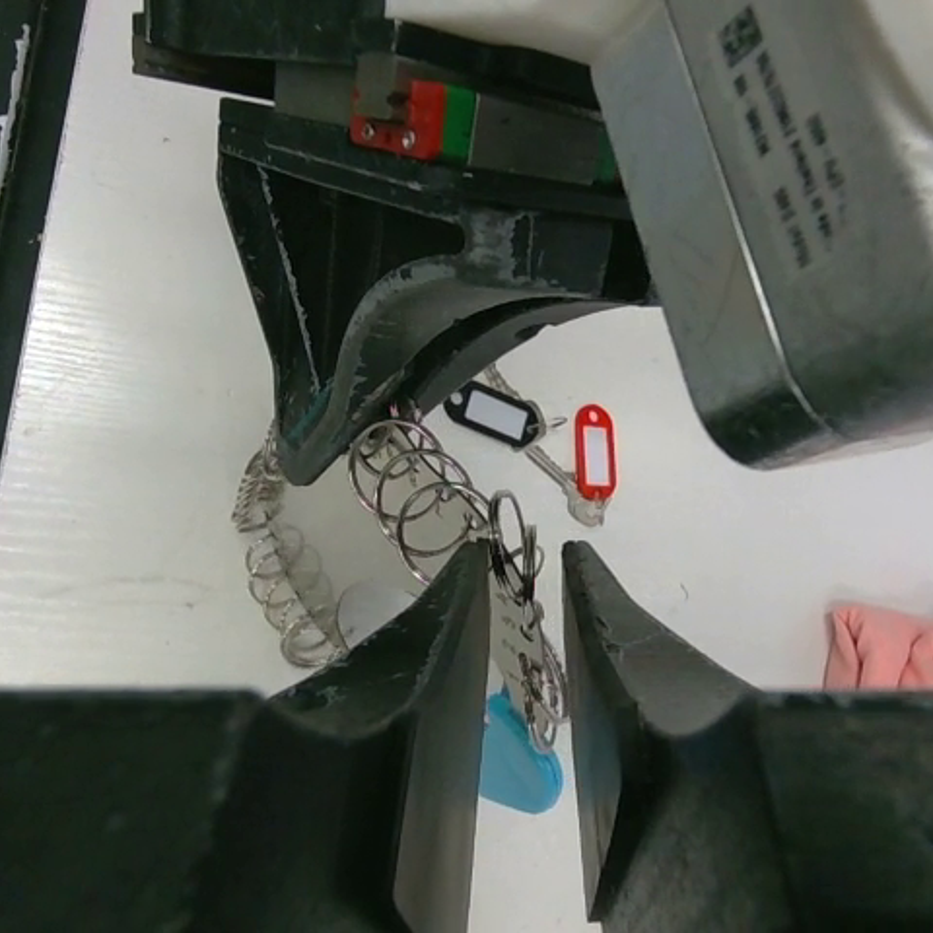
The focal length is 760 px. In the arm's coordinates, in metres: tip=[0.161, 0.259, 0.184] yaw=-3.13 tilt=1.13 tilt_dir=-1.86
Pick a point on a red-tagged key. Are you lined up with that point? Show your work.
Red-tagged key: pixel (595, 428)
Going straight down, the gripper lands at: (291, 571)
Error right in the picture ≈ 0.145 m
Error up in the picture ≈ 0.072 m
Picture right, in the arm's axes = (cos(yaw), sin(yaw)) = (cos(-3.13), sin(-3.13)) = (-1.000, -0.012)
Picture up, in the arm's axes = (-sin(yaw), cos(yaw)) = (0.012, -1.000)
Move = error right × picture right + error up × picture up = 0.145 × (-1.000, -0.012) + 0.072 × (0.012, -1.000) = (-0.144, -0.074) m
Target = tip + move = (0.161, 0.259) + (-0.144, -0.074) = (0.017, 0.185) m
Distance to move = √((-0.144)² + (-0.074)²) = 0.162 m
Lined up (within 0.02 m)? 0.162 ≥ 0.02, so no
